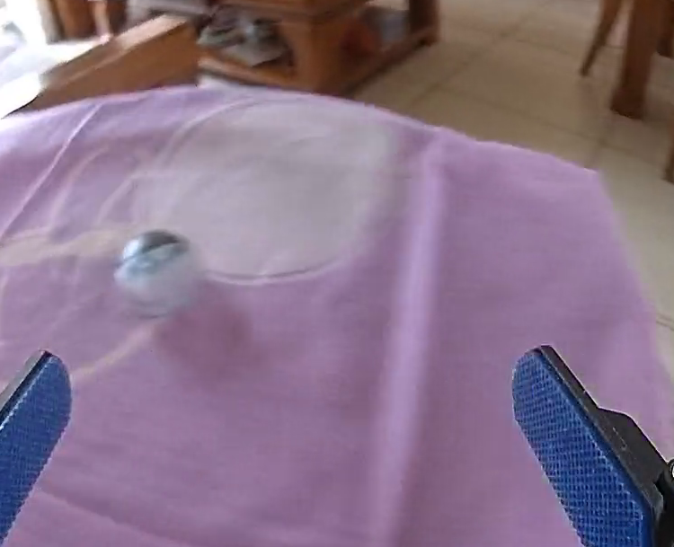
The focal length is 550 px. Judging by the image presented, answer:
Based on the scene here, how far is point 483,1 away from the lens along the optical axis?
2.40 metres

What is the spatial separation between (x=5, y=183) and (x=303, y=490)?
292 mm

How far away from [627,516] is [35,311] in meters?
0.27

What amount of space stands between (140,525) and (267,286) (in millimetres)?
124

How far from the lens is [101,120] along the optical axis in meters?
0.37

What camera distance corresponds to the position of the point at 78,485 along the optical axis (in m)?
0.19

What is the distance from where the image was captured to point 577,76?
6.019 feet

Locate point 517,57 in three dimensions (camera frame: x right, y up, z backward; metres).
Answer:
(0.715, 0.815, -1.961)

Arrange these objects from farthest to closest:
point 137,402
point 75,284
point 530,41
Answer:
point 530,41 → point 75,284 → point 137,402

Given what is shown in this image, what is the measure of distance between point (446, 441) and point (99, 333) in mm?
161

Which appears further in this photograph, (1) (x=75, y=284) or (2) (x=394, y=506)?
(1) (x=75, y=284)

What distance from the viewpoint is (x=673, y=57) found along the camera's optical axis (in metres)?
1.94

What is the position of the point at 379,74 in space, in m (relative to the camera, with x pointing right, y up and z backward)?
(0.161, 0.702, -1.892)

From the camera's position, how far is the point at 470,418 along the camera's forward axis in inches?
7.69

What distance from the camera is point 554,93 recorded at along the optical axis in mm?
1757

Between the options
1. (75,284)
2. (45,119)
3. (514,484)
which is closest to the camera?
(514,484)

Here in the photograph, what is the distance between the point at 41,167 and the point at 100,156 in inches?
1.80

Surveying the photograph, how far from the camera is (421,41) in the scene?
6.699 ft

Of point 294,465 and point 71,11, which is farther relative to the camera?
point 71,11

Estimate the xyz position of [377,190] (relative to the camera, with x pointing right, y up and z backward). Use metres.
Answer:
(0.022, 0.043, -0.289)

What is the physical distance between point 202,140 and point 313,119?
0.07 metres

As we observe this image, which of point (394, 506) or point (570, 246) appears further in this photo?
point (570, 246)

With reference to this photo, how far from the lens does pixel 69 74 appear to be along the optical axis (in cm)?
85.8
